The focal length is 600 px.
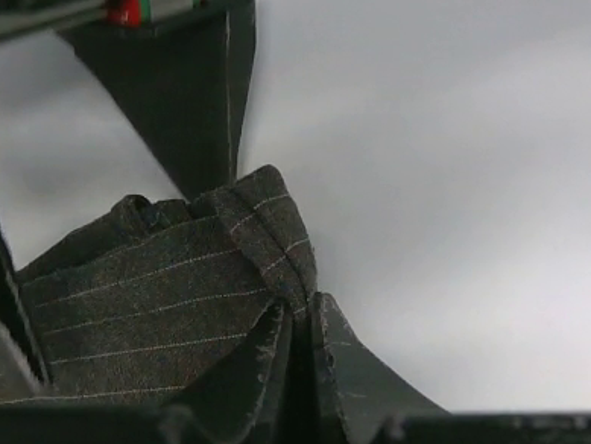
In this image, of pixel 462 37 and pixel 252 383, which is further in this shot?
pixel 462 37

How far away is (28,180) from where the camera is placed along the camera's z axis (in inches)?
9.61

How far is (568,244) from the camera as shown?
0.195 meters

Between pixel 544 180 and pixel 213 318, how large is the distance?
124 millimetres

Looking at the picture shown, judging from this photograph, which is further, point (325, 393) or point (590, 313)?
point (590, 313)

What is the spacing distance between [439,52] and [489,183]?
0.050 metres

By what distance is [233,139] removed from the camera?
8.14 inches

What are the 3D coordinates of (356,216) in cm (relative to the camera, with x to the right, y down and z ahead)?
(2.2, -0.2, 21.3)

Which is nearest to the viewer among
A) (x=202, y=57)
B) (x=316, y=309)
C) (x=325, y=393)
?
(x=325, y=393)

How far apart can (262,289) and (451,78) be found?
0.375ft

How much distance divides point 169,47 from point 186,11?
0.016 metres

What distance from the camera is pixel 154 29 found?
0.588 feet

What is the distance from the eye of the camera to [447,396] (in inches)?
7.93

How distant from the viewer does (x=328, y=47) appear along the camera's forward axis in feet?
0.719

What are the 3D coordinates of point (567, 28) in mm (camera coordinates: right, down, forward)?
(93, -66, 199)

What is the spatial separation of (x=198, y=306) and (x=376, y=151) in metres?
0.098

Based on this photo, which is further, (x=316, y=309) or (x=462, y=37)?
(x=462, y=37)

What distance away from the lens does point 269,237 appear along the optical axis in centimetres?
13.2

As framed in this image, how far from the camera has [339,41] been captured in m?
0.218

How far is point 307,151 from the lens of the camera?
21.9 centimetres

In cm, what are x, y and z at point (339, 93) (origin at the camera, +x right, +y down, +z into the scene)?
(1.6, -4.7, 21.7)

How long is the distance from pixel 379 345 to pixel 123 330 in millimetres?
95

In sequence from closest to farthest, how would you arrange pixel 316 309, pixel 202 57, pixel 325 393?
1. pixel 325 393
2. pixel 316 309
3. pixel 202 57
